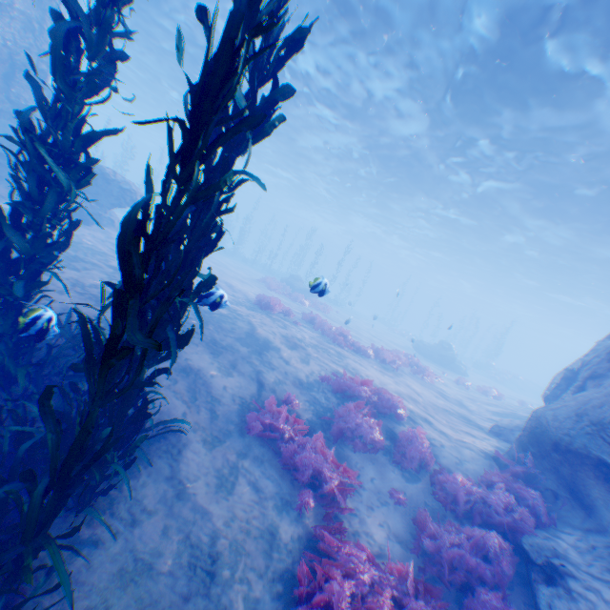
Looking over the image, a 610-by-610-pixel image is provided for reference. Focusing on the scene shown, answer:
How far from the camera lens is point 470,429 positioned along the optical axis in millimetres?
10539

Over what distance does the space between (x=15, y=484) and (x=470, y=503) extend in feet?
24.9

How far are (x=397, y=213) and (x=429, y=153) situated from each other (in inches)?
589

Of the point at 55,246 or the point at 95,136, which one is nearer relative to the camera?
the point at 95,136

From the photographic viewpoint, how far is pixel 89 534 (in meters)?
3.80

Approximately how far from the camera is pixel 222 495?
17.1ft

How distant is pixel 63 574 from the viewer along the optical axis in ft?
8.21

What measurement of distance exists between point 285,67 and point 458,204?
54.1ft

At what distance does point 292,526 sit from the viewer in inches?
208

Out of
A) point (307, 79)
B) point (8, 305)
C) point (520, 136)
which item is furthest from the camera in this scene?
point (307, 79)

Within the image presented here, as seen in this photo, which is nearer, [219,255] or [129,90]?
[219,255]

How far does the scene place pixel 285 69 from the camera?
17.8m

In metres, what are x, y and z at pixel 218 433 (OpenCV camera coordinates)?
(-1.78, 2.64, 6.29)

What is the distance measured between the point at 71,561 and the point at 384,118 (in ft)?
70.8

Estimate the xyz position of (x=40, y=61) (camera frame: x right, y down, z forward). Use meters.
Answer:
(-12.01, -11.06, 13.85)

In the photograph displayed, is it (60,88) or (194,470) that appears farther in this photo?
(194,470)

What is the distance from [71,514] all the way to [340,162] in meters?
29.2

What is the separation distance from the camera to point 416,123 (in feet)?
56.3

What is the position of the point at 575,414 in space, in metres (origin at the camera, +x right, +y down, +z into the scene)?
(6.40, 2.59, 7.23)

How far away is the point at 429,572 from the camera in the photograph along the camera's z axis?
5.44 metres

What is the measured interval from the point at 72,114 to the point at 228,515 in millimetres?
6192

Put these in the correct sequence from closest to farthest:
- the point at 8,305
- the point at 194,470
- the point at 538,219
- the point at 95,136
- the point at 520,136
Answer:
1. the point at 95,136
2. the point at 8,305
3. the point at 194,470
4. the point at 520,136
5. the point at 538,219

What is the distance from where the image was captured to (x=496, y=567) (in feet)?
17.3
